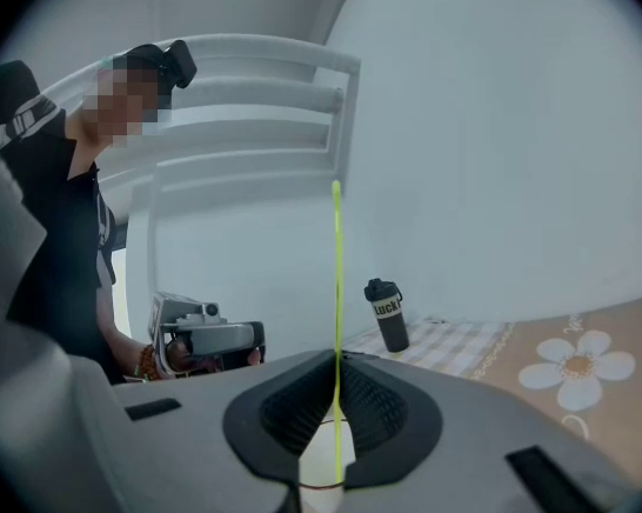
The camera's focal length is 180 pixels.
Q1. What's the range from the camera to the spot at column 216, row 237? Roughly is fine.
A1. Looking through the camera, the spot at column 216, row 237 is about 28 inches away.

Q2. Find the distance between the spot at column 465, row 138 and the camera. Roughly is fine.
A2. The spot at column 465, row 138 is at a depth of 13 inches.

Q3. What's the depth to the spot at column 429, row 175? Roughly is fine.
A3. The spot at column 429, row 175 appears at a camera distance of 18 inches.

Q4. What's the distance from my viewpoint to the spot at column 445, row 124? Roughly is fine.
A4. The picture puts the spot at column 445, row 124 at a depth of 14 inches.

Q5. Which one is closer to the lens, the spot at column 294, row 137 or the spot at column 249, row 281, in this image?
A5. The spot at column 294, row 137 and the spot at column 249, row 281 differ in depth, and the closer of them is the spot at column 249, row 281.

